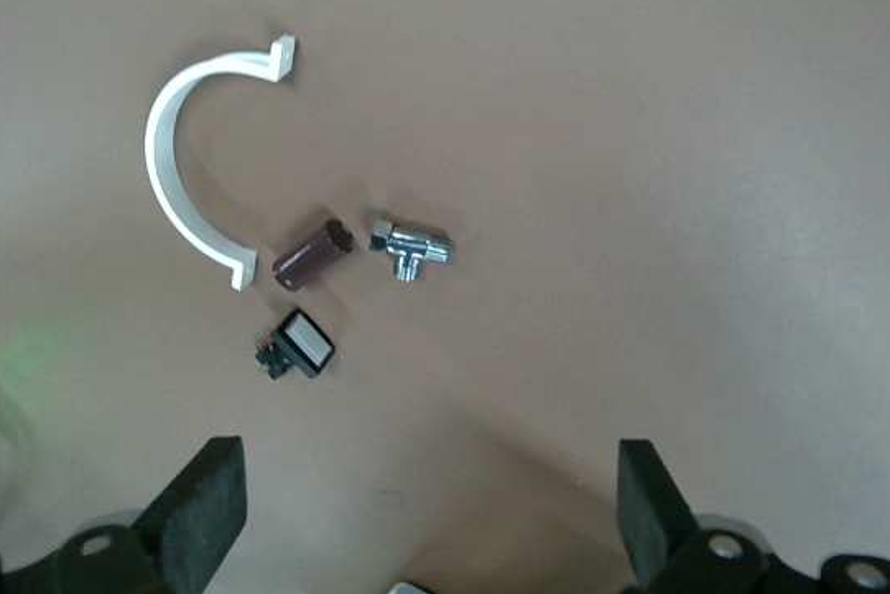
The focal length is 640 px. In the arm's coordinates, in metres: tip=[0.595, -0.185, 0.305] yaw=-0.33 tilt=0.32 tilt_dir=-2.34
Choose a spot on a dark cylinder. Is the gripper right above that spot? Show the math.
Dark cylinder: at (331, 242)
Spot straight below the gripper: (515, 158)
Error right in the image ≈ -0.135 m
Error up in the image ≈ -0.061 m
Image right, in the arm's axes = (cos(yaw), sin(yaw)) = (cos(-0.33), sin(-0.33)) = (0.946, -0.324)
Image up, in the arm's axes = (-sin(yaw), cos(yaw)) = (0.324, 0.946)
Move = error right × image right + error up × image up = -0.135 × (0.946, -0.324) + (-0.061) × (0.324, 0.946) = (-0.147, -0.014) m
Goal = tip + move = (0.595, -0.185) + (-0.147, -0.014) = (0.448, -0.199) m
Distance to move = √((-0.147)² + (-0.014)²) = 0.148 m
Lined up (within 0.02 m)? 0.148 ≥ 0.02, so no
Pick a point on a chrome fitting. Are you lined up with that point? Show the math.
Chrome fitting: at (417, 247)
Spot straight below the gripper: (515, 158)
Error right in the image ≈ -0.072 m
Error up in the image ≈ -0.065 m
Image right, in the arm's axes = (cos(yaw), sin(yaw)) = (cos(-0.33), sin(-0.33)) = (0.946, -0.324)
Image up, in the arm's axes = (-sin(yaw), cos(yaw)) = (0.324, 0.946)
Move = error right × image right + error up × image up = -0.072 × (0.946, -0.324) + (-0.065) × (0.324, 0.946) = (-0.089, -0.038) m
Goal = tip + move = (0.595, -0.185) + (-0.089, -0.038) = (0.506, -0.223) m
Distance to move = √((-0.089)² + (-0.038)²) = 0.097 m
Lined up (within 0.02 m)? 0.097 ≥ 0.02, so no
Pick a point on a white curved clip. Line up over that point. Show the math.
White curved clip: at (270, 66)
Spot straight below the gripper: (515, 158)
Error right in the image ≈ -0.164 m
Error up in the image ≈ 0.068 m
Image right, in the arm's axes = (cos(yaw), sin(yaw)) = (cos(-0.33), sin(-0.33)) = (0.946, -0.324)
Image up, in the arm's axes = (-sin(yaw), cos(yaw)) = (0.324, 0.946)
Move = error right × image right + error up × image up = -0.164 × (0.946, -0.324) + 0.068 × (0.324, 0.946) = (-0.133, 0.117) m
Goal = tip + move = (0.595, -0.185) + (-0.133, 0.117) = (0.462, -0.068) m
Distance to move = √((-0.133)² + 0.117²) = 0.177 m
Lined up to begin with (within 0.02 m)? 0.177 ≥ 0.02, so no
